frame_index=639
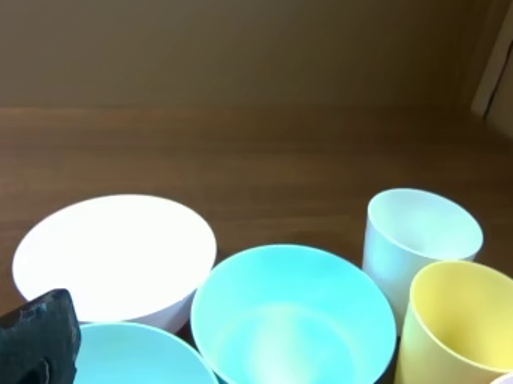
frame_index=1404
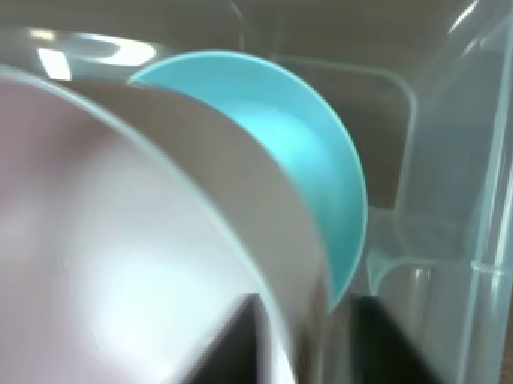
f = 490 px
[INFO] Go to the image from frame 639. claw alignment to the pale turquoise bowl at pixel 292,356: 2 centimetres to the left, 19 centimetres down.
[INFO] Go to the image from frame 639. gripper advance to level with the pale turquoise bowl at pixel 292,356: 15 centimetres.
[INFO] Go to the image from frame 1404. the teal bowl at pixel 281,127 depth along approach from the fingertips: 9 centimetres.
